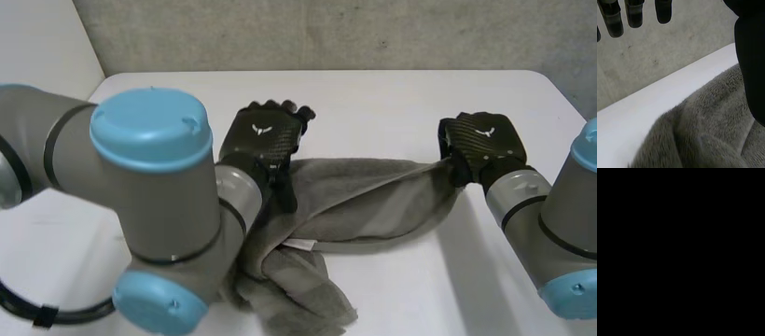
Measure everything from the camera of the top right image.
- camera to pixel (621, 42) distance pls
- About 646 millimeters
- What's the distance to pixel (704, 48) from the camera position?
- About 860 millimeters
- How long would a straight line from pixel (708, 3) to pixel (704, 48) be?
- About 207 millimeters
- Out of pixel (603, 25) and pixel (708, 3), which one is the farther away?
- Pixel (708, 3)
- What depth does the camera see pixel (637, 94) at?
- About 668 millimeters
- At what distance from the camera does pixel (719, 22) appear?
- About 888 millimeters
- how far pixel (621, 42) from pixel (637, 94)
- About 200 millimeters
